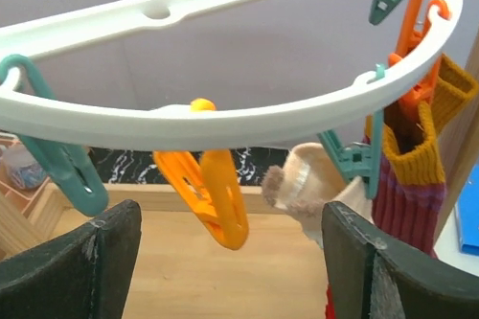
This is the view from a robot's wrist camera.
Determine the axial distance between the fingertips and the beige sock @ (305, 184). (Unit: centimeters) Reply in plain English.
Looks like 5.8 cm.
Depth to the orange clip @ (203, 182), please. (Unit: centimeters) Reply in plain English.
Maybe 17.2 cm.
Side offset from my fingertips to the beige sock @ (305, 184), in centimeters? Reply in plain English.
3.9 cm right or so.
